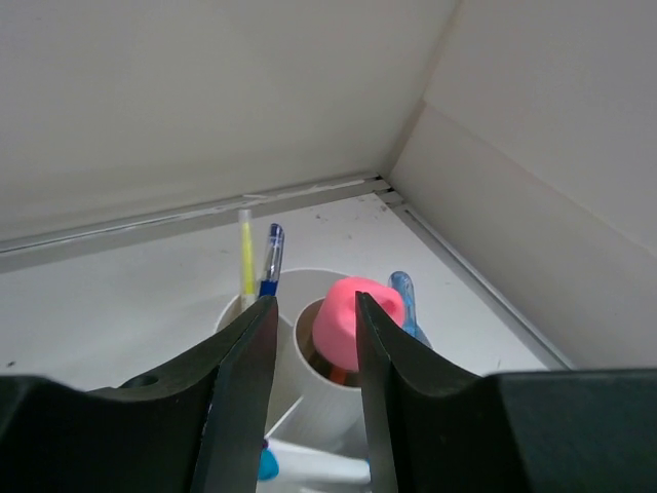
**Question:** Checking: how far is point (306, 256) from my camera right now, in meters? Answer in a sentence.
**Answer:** Along the camera's viewing axis, point (306, 256) is 0.437 meters out.

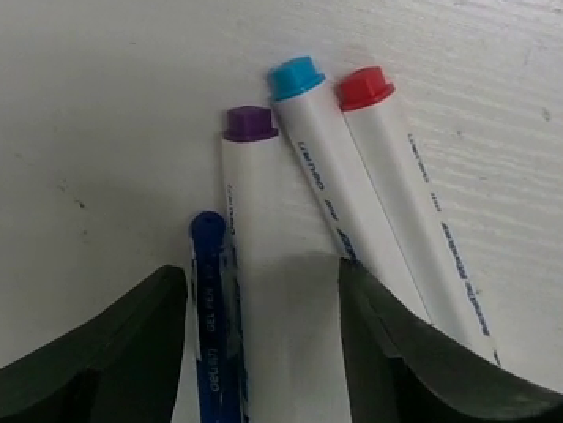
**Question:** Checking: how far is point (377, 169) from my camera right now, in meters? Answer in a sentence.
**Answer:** Along the camera's viewing axis, point (377, 169) is 0.138 meters out.

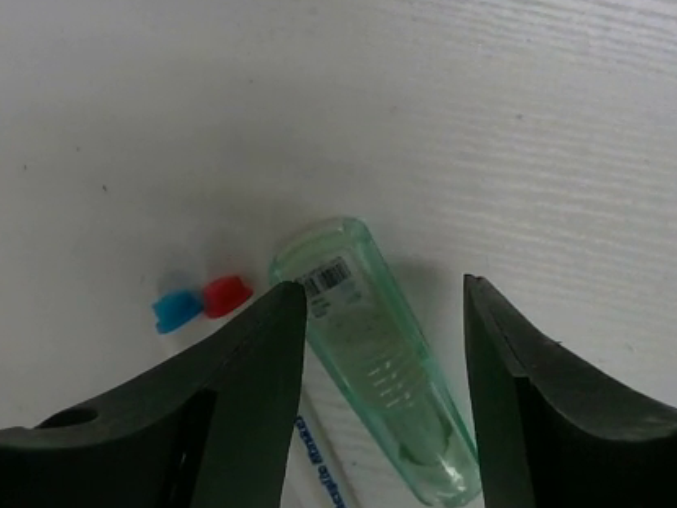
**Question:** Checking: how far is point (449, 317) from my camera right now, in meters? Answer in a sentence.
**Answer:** Along the camera's viewing axis, point (449, 317) is 0.168 meters out.

